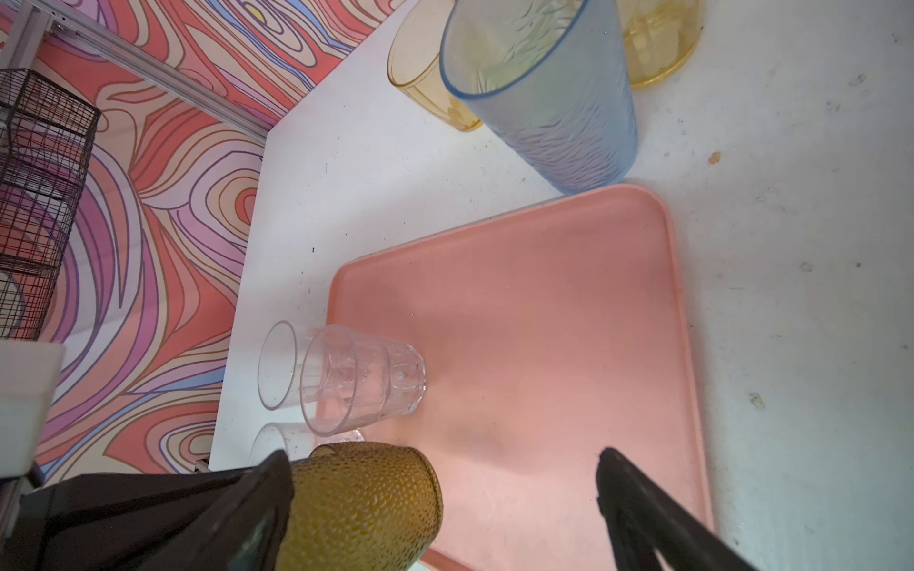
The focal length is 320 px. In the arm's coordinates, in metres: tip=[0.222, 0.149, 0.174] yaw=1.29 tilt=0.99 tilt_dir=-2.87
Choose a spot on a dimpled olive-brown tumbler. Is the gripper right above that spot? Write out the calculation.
Dimpled olive-brown tumbler: pixel (366, 508)
Spot straight below the gripper: (593, 433)
Gap right in the image ≈ -0.078 m
Gap up in the image ≈ -0.030 m
Image right, in the arm's axes = (cos(yaw), sin(yaw)) = (cos(1.29), sin(1.29)) = (0.277, 0.961)
Image up, in the arm's axes = (-sin(yaw), cos(yaw)) = (-0.961, 0.277)
Move = gap right · image right + gap up · image up = -0.078 · (0.277, 0.961) + (-0.030) · (-0.961, 0.277) = (0.007, -0.083) m
Target = tip + move = (0.222, 0.149) + (0.007, -0.083) = (0.229, 0.066) m
Distance to move = √(0.007² + (-0.083)²) = 0.083 m
Lined up (within 0.02 m)? 0.083 ≥ 0.02, so no
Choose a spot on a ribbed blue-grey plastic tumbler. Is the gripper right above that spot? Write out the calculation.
Ribbed blue-grey plastic tumbler: pixel (534, 66)
Spot straight below the gripper: (593, 433)
Gap right in the image ≈ 0.034 m (measured in the arm's xy plane; from this camera angle, the point appears left of the landing spot)
Gap up in the image ≈ 0.141 m
Image right, in the arm's axes = (cos(yaw), sin(yaw)) = (cos(1.29), sin(1.29)) = (0.277, 0.961)
Image up, in the arm's axes = (-sin(yaw), cos(yaw)) = (-0.961, 0.277)
Move = gap right · image right + gap up · image up = 0.034 · (0.277, 0.961) + 0.141 · (-0.961, 0.277) = (-0.126, 0.072) m
Target = tip + move = (0.222, 0.149) + (-0.126, 0.072) = (0.096, 0.221) m
Distance to move = √((-0.126)² + 0.072²) = 0.145 m
Lined up (within 0.02 m)? 0.145 ≥ 0.02, so no
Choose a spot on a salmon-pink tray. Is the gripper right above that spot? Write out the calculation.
Salmon-pink tray: pixel (534, 302)
Spot straight below the gripper: (593, 433)
Gap right in the image ≈ -0.032 m
Gap up in the image ≈ 0.091 m
Image right, in the arm's axes = (cos(yaw), sin(yaw)) = (cos(1.29), sin(1.29)) = (0.277, 0.961)
Image up, in the arm's axes = (-sin(yaw), cos(yaw)) = (-0.961, 0.277)
Move = gap right · image right + gap up · image up = -0.032 · (0.277, 0.961) + 0.091 · (-0.961, 0.277) = (-0.096, -0.006) m
Target = tip + move = (0.222, 0.149) + (-0.096, -0.006) = (0.126, 0.143) m
Distance to move = √((-0.096)² + (-0.006)²) = 0.096 m
Lined up (within 0.02 m)? 0.096 ≥ 0.02, so no
